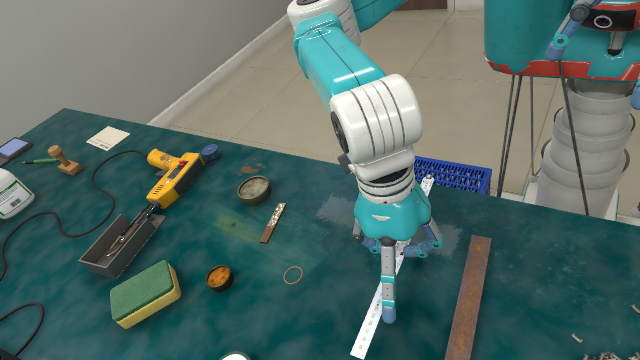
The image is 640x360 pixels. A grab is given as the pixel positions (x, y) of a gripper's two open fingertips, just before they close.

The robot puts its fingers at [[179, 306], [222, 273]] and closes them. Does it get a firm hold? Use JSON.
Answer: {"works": false, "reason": "finger_hits_object"}

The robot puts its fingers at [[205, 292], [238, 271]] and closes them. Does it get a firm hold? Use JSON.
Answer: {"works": true}

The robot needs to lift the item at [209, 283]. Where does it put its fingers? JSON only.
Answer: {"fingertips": [[204, 293], [237, 267]]}

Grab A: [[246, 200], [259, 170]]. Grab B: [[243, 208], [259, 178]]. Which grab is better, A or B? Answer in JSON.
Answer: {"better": "B", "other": "finger_hits_object"}

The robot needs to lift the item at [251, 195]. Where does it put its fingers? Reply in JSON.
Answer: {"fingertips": [[235, 203], [275, 183]]}

